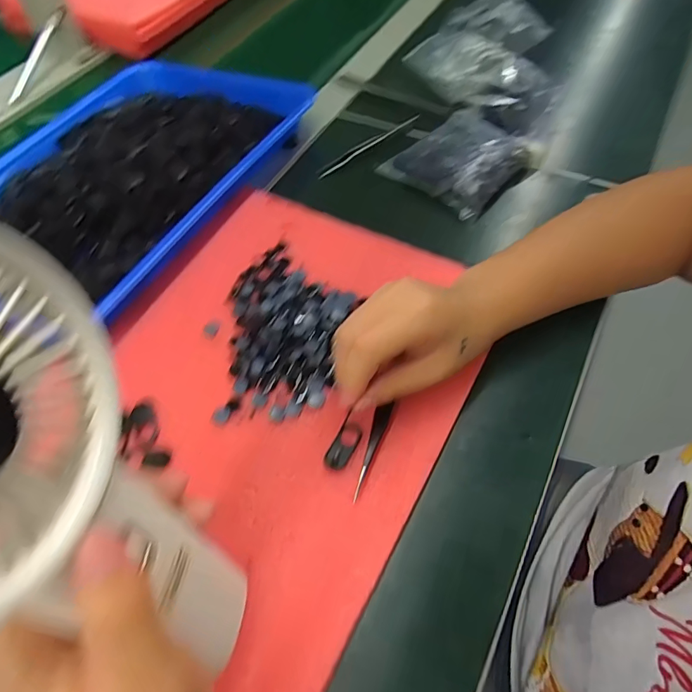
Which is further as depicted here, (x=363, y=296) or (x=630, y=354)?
(x=630, y=354)

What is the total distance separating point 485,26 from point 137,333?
0.444 metres

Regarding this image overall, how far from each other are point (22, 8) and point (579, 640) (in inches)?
33.38

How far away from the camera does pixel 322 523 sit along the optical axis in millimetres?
256

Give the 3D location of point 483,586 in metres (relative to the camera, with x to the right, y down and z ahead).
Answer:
(0.074, 0.130, 0.249)

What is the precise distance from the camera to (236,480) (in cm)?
27.4

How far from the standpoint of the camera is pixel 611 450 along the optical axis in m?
0.558

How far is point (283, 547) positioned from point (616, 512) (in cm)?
21.8

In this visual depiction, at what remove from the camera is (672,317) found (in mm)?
456

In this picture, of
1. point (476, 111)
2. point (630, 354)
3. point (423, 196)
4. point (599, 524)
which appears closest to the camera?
point (599, 524)

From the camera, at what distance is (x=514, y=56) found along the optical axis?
1.495ft

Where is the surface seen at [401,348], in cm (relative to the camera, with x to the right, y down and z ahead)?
(2.9, 0.1, 23.9)

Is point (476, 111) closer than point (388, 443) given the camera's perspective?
No

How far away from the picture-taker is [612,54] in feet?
2.678

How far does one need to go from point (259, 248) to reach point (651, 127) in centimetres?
97.6

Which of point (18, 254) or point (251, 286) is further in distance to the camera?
point (251, 286)

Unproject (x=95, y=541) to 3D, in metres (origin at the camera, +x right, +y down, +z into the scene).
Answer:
(-0.068, 0.053, 0.125)

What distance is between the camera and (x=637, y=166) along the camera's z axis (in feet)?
3.377

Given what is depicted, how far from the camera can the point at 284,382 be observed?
303mm

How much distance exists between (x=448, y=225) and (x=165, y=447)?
279 millimetres

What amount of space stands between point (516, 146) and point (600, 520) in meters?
0.310

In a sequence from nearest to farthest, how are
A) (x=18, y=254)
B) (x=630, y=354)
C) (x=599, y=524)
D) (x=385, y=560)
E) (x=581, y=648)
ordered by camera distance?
(x=18, y=254)
(x=385, y=560)
(x=581, y=648)
(x=599, y=524)
(x=630, y=354)

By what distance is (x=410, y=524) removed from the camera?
0.870 feet
